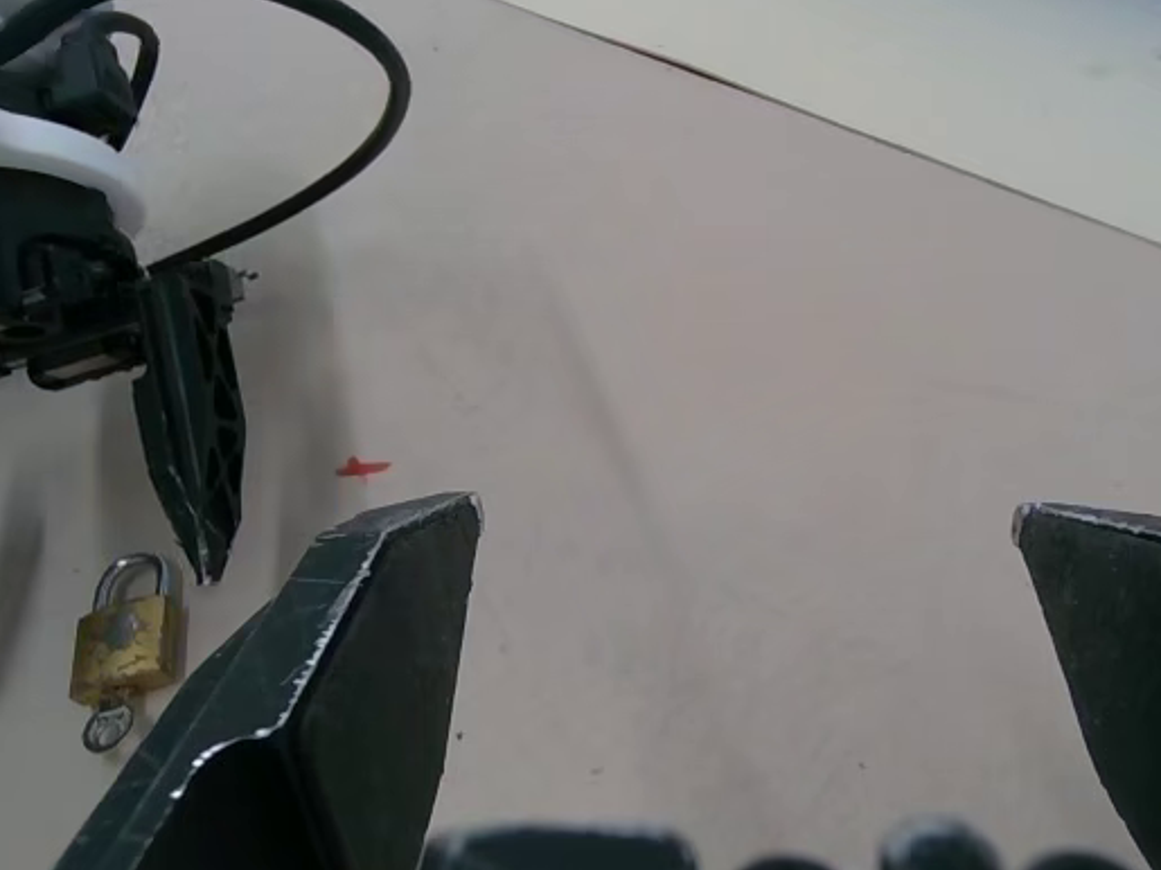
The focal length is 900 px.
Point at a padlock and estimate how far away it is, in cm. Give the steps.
Position in the image: (122, 638)
Opposite edges: (76, 648), (183, 659)
Apparent size = sqrt((183 - 76)^2 + (659 - 648)^2) = 108 px
True size ≈ 2.6 cm
Distance = focal length * true size / apparent size = 900 * 2.6 / 108 = 21.7 cm
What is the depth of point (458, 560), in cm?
9.7
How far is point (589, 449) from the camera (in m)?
0.25
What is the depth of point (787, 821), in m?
0.19
